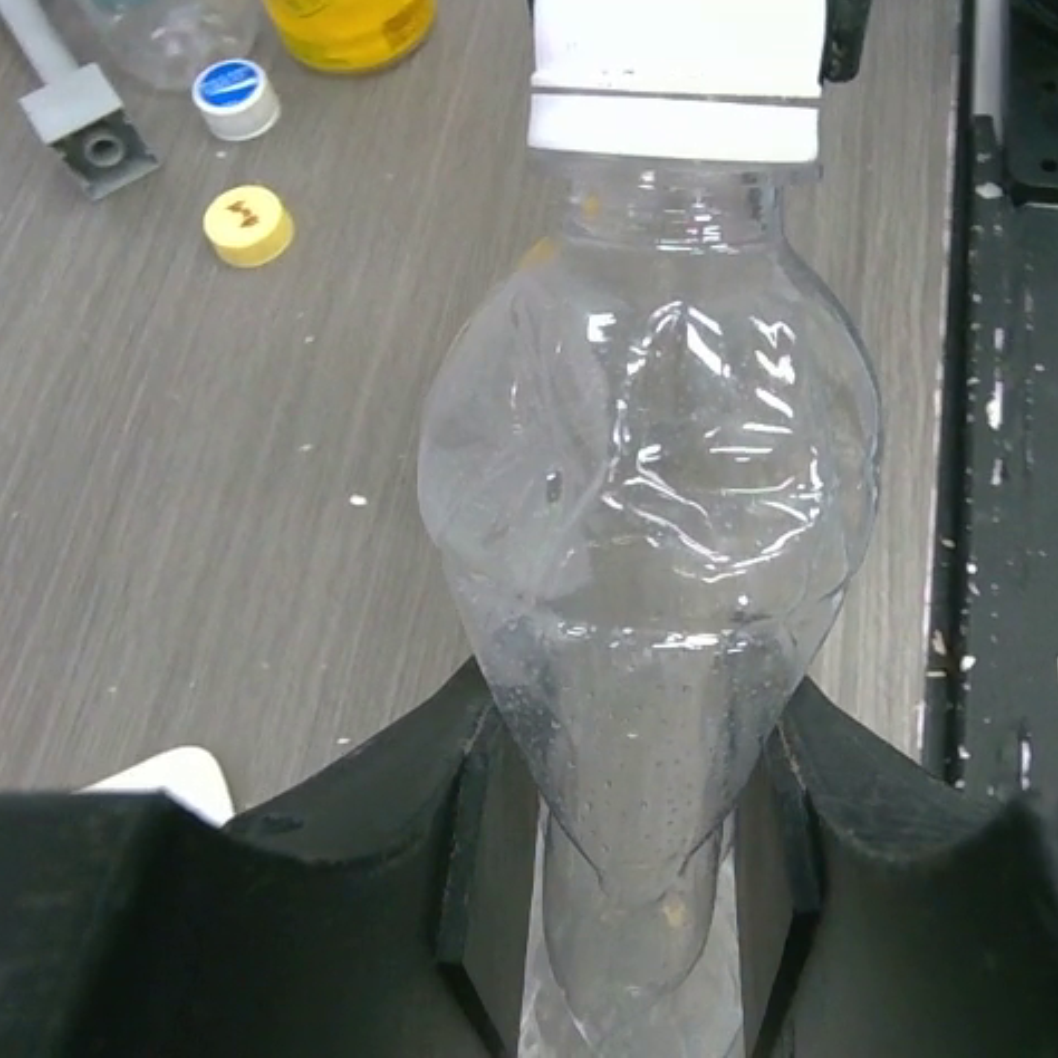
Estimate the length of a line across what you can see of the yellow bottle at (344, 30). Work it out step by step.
Real size ≈ 5.9 cm
Edge pixels: (277, 30), (427, 30)
Size in the image = 427 - 277 = 150 px
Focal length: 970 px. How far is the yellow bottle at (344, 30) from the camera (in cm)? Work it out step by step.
Depth = focal length × real size / size in the image = 970 × 5.9 / 150 = 38.2 cm
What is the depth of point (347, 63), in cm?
39.3
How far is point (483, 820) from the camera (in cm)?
8.0
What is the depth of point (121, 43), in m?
0.402
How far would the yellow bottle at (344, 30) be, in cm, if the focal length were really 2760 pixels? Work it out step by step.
Depth = focal length × real size / size in the image = 2760 × 5.9 / 150 = 108.6 cm
